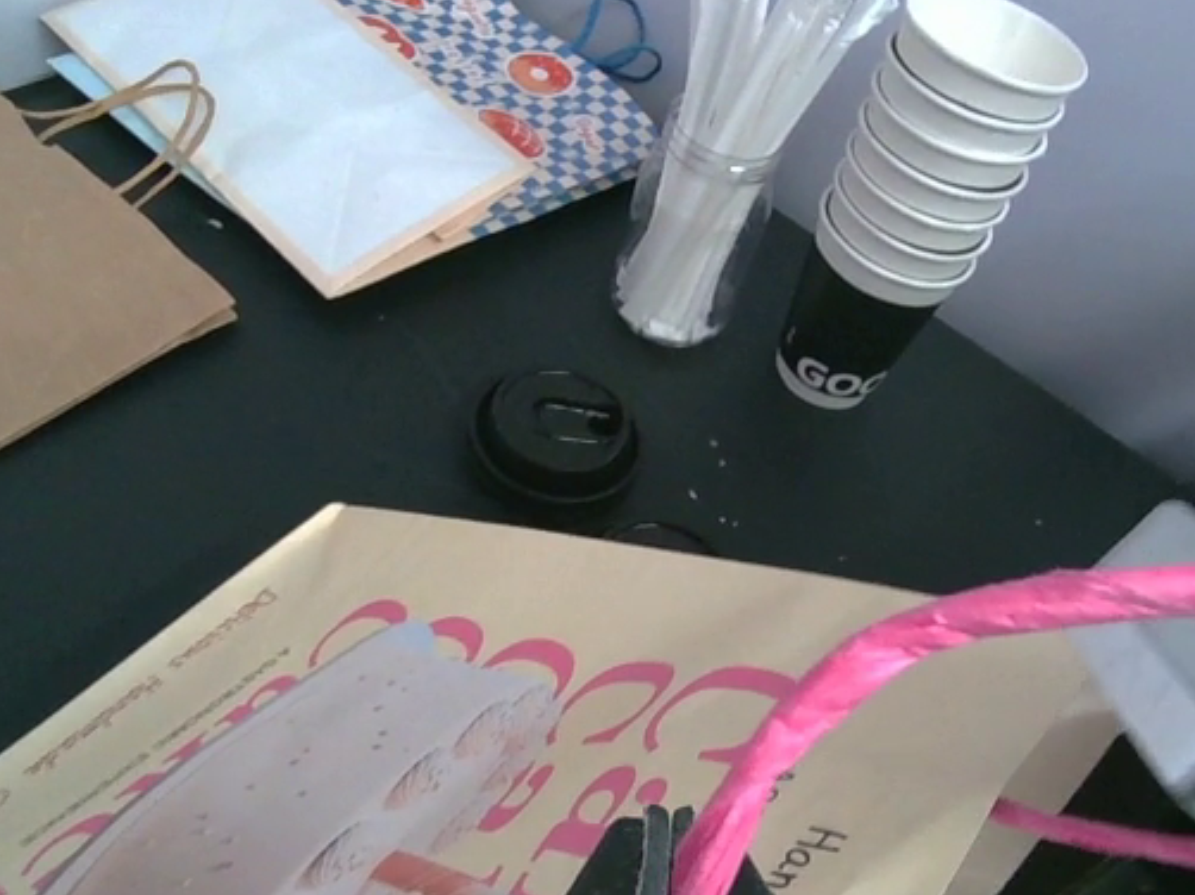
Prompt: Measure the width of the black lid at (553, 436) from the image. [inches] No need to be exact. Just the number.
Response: 3

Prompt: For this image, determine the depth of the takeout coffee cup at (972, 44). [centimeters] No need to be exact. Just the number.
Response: 42

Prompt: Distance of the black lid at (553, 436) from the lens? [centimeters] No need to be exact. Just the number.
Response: 46

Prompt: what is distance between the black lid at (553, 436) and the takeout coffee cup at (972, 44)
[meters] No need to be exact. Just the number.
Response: 0.27

